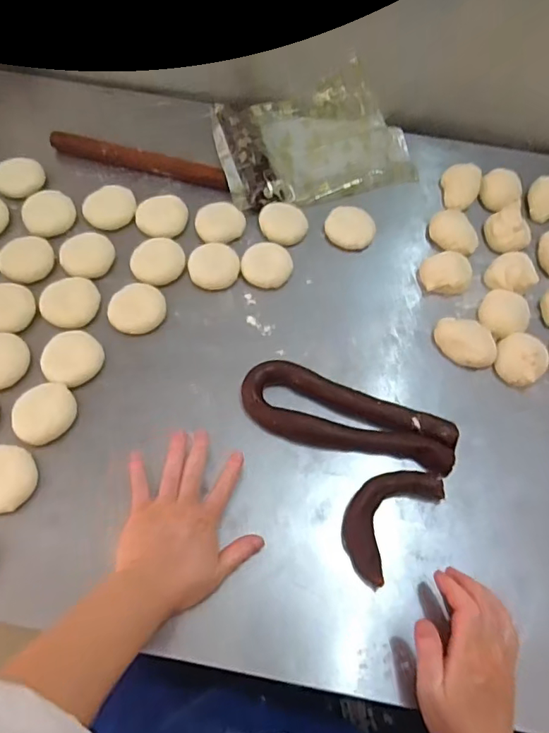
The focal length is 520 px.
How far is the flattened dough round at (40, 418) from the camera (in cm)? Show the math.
Edges: (11, 414), (77, 414)
True span: about 7.3 cm
Span in pixels = 77 - 11 = 66 px
Distance = focal length * true span / span in pixels = 520 * 7.3 / 66 = 57.5 cm
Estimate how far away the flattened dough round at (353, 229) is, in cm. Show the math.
Edges: (323, 228), (376, 228)
True span: about 7.3 cm
Span in pixels = 376 - 323 = 53 px
Distance = focal length * true span / span in pixels = 520 * 7.3 / 53 = 71.6 cm
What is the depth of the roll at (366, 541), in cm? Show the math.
Edges: (434, 475), (361, 579)
True span: about 13.3 cm
Span in pixels = sqrt((434 - 361)^2 + (579 - 475)^2) = 127 px
Distance = focal length * true span / span in pixels = 520 * 13.3 / 127 = 54.5 cm
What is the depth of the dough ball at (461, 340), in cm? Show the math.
Edges: (434, 343), (496, 343)
True span: about 7.6 cm
Span in pixels = 496 - 434 = 62 px
Distance = focal length * true span / span in pixels = 520 * 7.6 / 62 = 63.7 cm
